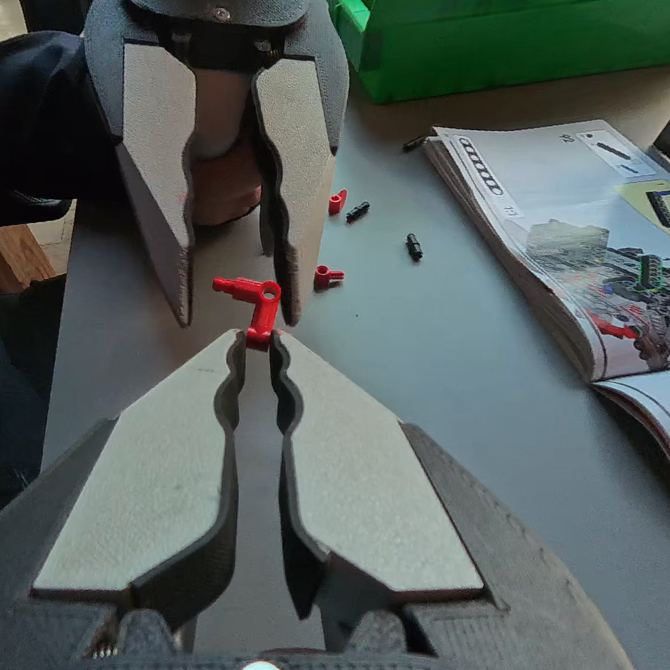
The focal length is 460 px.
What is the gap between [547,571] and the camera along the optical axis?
2.76 inches

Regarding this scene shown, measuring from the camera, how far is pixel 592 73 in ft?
1.337

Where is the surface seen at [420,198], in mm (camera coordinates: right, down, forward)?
(47, -80, 301)

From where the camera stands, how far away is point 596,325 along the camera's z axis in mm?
219

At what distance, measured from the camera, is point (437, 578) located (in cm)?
6.6

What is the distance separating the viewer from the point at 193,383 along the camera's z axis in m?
0.102

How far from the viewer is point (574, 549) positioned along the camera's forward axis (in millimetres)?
170

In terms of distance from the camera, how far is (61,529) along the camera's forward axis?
2.48 inches

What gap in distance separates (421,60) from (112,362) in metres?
0.300

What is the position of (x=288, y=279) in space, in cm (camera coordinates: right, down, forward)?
(-1.8, -1.8, 15.8)

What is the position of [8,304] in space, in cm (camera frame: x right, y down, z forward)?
(-27.8, -2.5, 34.8)

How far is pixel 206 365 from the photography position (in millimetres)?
109

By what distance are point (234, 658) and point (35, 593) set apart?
0.030 m

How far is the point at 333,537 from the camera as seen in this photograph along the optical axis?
0.070 m
